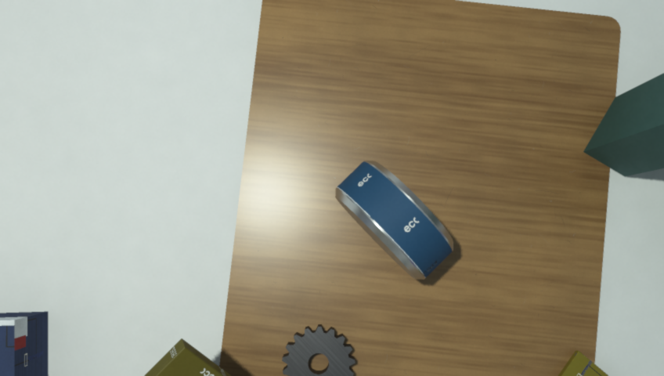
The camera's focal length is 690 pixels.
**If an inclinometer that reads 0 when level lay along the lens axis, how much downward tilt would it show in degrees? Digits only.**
86

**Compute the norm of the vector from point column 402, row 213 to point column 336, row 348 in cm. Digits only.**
12.4

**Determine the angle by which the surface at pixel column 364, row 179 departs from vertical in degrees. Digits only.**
40

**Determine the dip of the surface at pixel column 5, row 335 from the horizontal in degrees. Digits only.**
0

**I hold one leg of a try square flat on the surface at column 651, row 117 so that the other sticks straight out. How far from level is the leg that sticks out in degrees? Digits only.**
0

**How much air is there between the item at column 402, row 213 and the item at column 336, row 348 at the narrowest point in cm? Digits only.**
6.4

